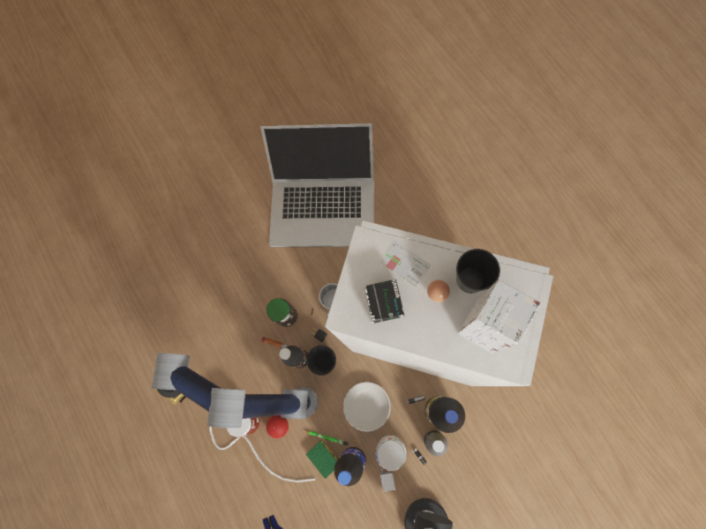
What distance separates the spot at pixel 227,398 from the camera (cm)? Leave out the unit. 100
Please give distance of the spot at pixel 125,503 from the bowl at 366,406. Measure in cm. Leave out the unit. 78
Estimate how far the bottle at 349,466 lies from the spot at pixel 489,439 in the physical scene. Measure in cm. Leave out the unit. 46
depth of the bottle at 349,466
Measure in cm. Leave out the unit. 126
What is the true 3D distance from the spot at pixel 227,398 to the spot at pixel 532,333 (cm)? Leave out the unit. 61
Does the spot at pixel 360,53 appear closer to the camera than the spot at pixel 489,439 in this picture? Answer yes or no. no
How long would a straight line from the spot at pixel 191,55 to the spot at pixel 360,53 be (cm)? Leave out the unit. 64
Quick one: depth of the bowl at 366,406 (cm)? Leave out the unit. 151
